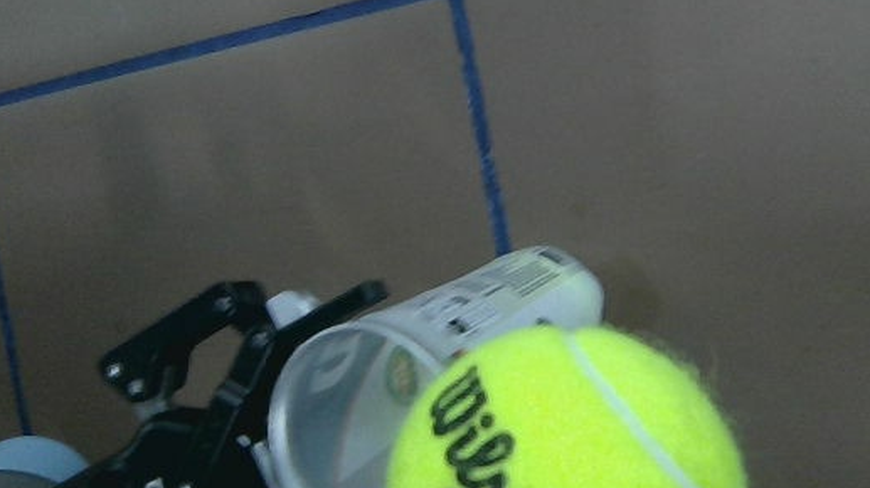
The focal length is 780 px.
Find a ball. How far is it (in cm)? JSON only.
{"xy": [559, 443], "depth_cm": 13.7}
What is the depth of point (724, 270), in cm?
42.3
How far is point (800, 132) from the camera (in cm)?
40.5
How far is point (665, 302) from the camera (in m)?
0.434
